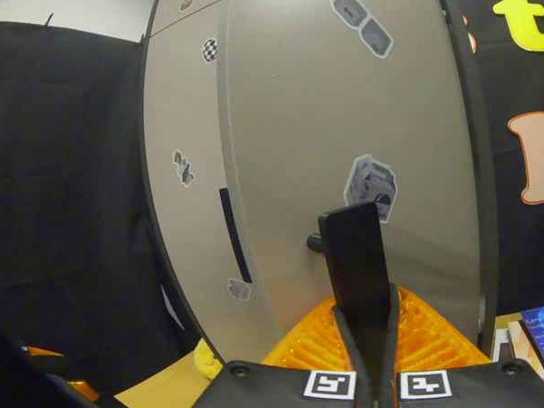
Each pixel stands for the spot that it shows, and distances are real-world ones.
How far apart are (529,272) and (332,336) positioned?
95.0 cm

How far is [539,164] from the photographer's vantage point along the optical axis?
1.838 ft

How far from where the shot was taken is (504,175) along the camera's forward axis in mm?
613

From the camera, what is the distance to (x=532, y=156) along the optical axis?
1.854 feet

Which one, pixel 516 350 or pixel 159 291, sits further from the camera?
pixel 159 291

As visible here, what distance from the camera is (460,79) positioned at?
21.4 centimetres

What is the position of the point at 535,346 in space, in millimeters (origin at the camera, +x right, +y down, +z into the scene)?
(520, 408, 368)

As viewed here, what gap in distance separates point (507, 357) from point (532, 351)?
2.88 inches

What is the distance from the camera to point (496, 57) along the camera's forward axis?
55.5 cm

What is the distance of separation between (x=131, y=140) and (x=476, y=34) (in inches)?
56.73

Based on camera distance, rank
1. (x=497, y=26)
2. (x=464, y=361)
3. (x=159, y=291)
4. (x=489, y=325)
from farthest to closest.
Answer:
(x=159, y=291)
(x=497, y=26)
(x=489, y=325)
(x=464, y=361)

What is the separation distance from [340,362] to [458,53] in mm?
308

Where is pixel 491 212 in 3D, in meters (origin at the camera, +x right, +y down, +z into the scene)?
(0.220, 0.017, 0.232)

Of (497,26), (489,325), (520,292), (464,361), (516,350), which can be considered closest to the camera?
(464,361)

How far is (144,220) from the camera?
123.5 centimetres

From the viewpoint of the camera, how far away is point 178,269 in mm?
510

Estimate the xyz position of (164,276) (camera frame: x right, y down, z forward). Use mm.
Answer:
(-530, 383, 1264)

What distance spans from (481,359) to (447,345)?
0.01 meters

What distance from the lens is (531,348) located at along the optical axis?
14.87 inches

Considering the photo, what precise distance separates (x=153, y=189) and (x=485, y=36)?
1.00 m

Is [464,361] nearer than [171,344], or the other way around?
[464,361]

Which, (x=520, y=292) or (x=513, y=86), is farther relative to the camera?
(x=520, y=292)

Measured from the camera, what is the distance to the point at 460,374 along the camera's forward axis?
0.06 m
